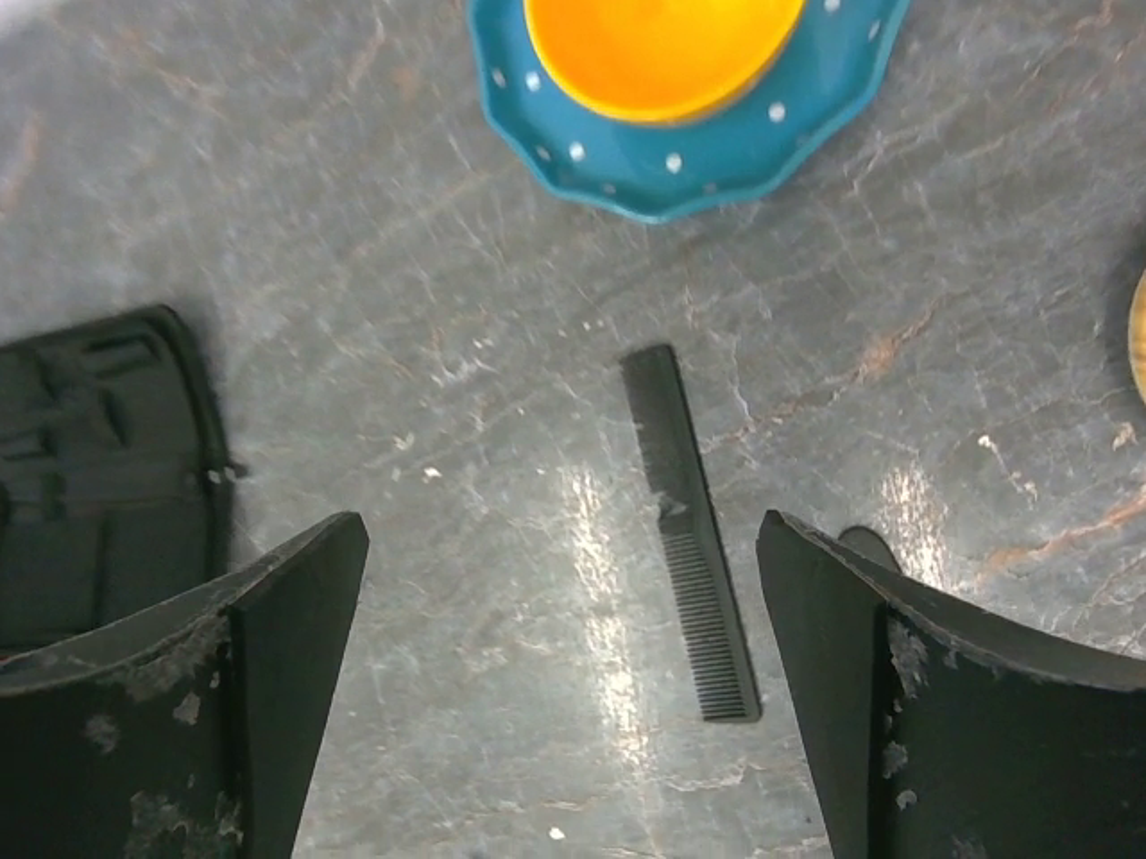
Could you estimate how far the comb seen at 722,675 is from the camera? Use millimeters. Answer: Approximately 335 millimeters.
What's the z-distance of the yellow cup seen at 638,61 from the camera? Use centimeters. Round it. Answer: It's roughly 29 centimeters from the lens.
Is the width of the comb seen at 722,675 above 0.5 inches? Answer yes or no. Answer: yes
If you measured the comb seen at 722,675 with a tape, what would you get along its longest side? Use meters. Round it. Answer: Estimated 0.18 meters.
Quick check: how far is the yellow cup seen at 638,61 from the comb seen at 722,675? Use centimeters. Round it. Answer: Somewhere around 28 centimeters.
